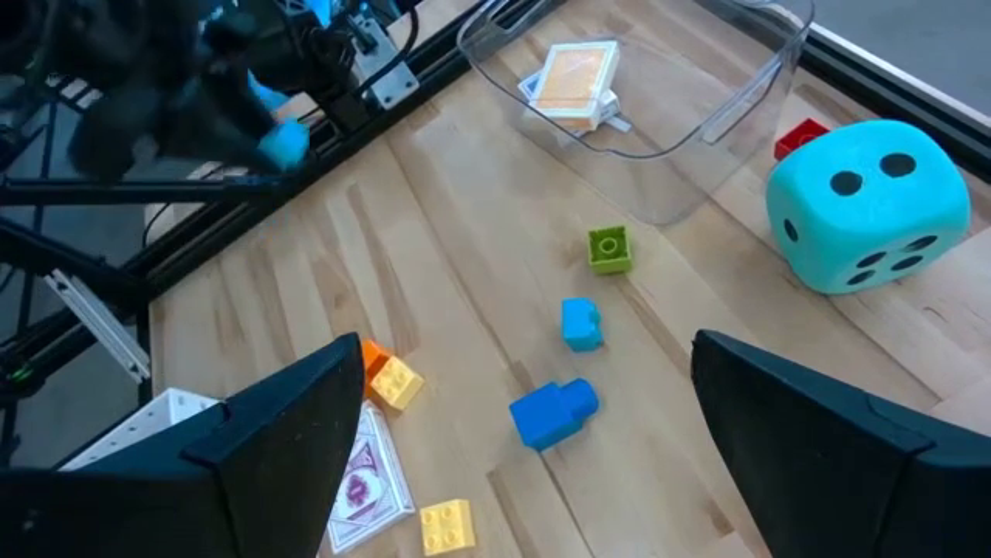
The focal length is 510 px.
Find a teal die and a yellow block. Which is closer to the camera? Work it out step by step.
Teal die: pixel (869, 200), depth ≈ 28.3 cm
Yellow block: pixel (445, 518), depth ≈ 35.8 cm
Comparison: 28.3 < 35.8
Answer: teal die
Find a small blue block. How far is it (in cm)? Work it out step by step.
Position in the image: (552, 411)
Endpoints: (519, 431), (594, 391)
Size in pixels = √((594 − 519)² + (431 − 391)²) = 85 px
Physical size ≈ 6.0 cm
Depth = focal length × physical size ÷ size in pixels = 510 × 6.0 ÷ 85 = 36.0 cm
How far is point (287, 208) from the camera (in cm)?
61.6
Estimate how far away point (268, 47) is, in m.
0.47
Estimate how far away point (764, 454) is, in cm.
8.4
